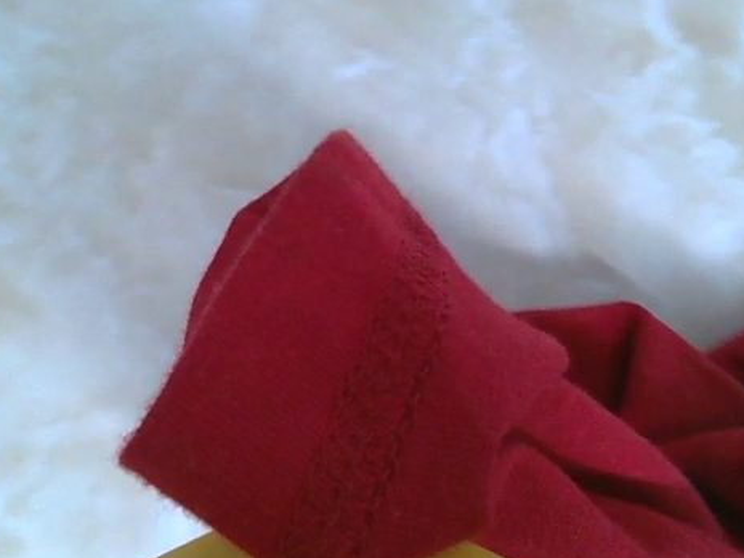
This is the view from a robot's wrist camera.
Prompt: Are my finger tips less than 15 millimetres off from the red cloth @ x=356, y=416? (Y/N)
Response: N

